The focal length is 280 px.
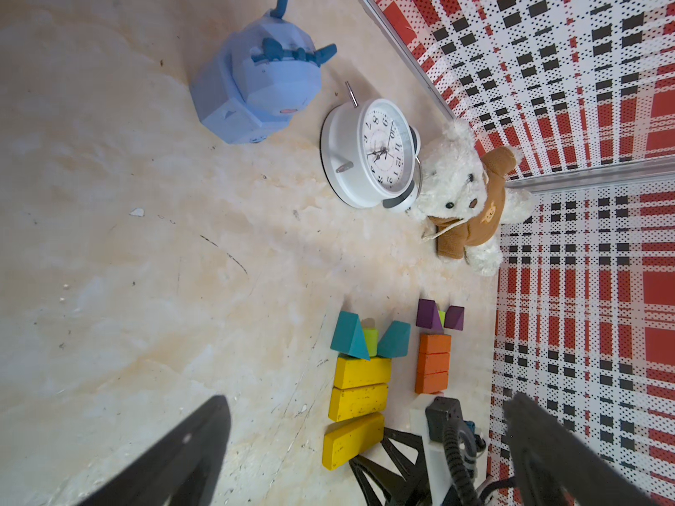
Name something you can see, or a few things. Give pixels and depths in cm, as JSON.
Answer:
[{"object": "lime-green rounded stub", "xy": [371, 341], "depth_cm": 35.0}]

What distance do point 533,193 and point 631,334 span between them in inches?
15.42

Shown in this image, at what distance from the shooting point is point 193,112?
0.754ft

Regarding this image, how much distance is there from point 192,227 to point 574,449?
0.243 m

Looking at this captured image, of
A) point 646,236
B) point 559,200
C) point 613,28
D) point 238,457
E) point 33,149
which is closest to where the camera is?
point 33,149

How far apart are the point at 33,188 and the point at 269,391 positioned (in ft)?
0.692

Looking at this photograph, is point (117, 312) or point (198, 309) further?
point (198, 309)

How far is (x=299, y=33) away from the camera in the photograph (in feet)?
0.584

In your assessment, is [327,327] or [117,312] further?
[327,327]

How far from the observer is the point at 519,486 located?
0.083 meters

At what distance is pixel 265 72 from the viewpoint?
17.3 cm

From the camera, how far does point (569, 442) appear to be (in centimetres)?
6.6

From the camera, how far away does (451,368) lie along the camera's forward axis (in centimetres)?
53.5

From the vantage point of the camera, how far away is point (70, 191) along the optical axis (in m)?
0.186

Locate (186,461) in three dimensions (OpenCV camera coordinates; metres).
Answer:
(-0.038, 0.050, 0.079)

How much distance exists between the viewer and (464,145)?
38.0 cm

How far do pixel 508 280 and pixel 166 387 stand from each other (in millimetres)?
818

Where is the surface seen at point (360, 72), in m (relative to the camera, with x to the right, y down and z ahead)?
(0.032, -0.215, 0.358)
